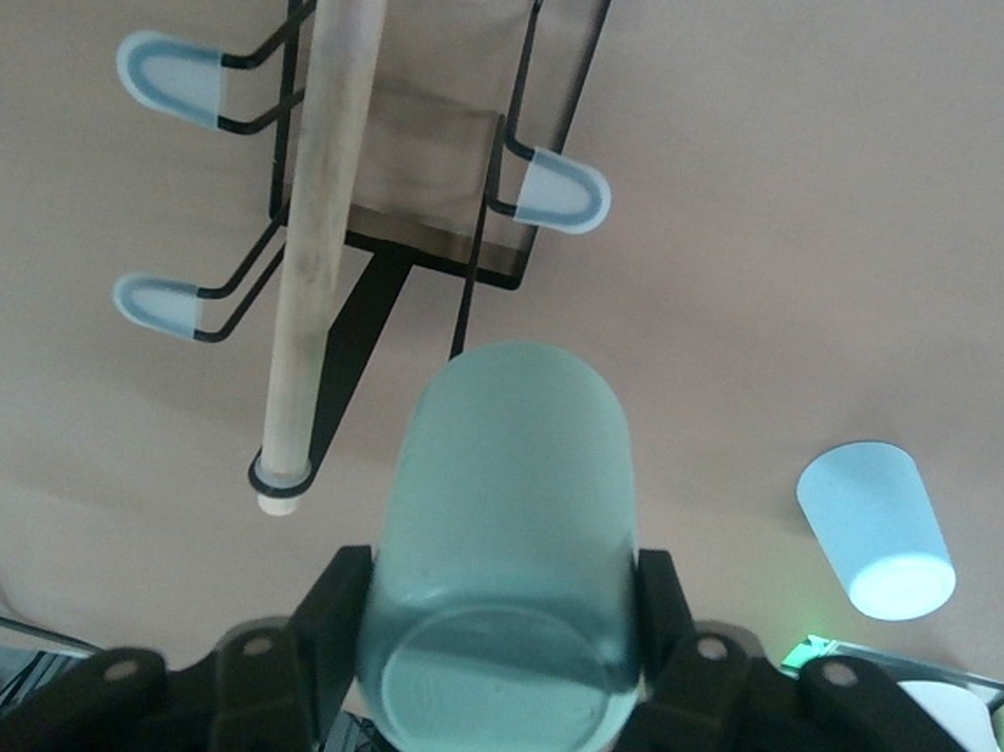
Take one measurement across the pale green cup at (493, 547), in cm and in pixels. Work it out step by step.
True span ≈ 5.3 cm
Edges: (380, 547), (635, 547)
Span in pixels = 635 - 380 = 255 px
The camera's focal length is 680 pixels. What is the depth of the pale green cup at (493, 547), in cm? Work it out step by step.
Distance = focal length · true span / span in pixels = 680 · 5.3 / 255 = 14.1 cm
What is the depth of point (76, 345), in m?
0.399
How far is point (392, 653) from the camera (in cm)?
12.2
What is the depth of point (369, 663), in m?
0.124
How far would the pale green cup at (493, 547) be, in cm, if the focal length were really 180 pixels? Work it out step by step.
Distance = focal length · true span / span in pixels = 180 · 5.3 / 255 = 3.7 cm
